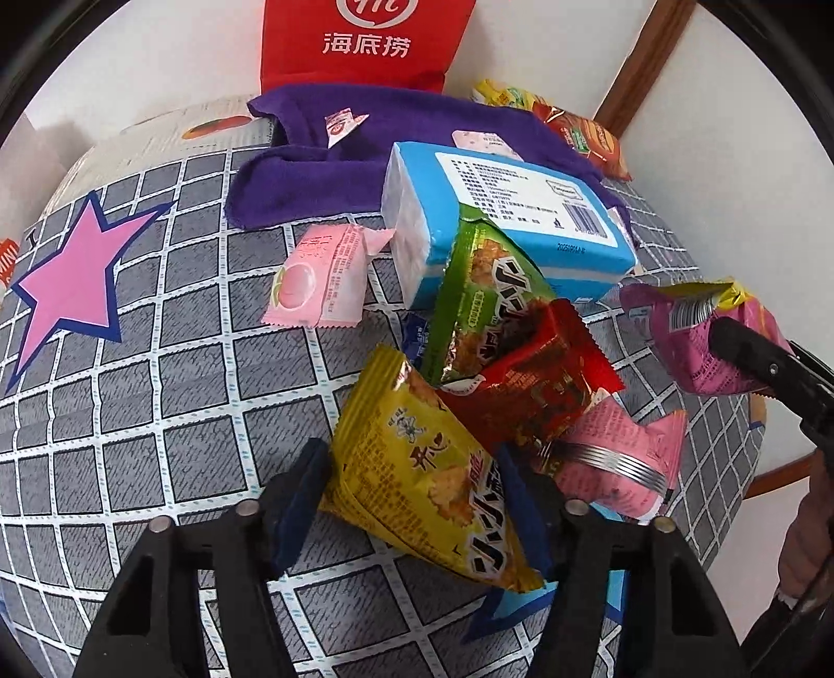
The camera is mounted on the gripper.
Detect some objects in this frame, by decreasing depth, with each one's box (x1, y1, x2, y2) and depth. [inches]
1. red snack bag: [532, 101, 632, 181], 13.1 in
2. purple towel: [226, 83, 630, 229], 6.4 in
3. blue tissue pack: [382, 142, 636, 309], 6.0 in
4. blue snack wrapper: [401, 312, 429, 371], 5.9 in
5. red snack bag: [437, 299, 624, 453], 4.6 in
6. green snack bag: [420, 204, 556, 387], 4.6 in
7. yellow snack package: [320, 345, 544, 592], 3.5 in
8. blue snack wrapper: [495, 444, 553, 573], 2.9 in

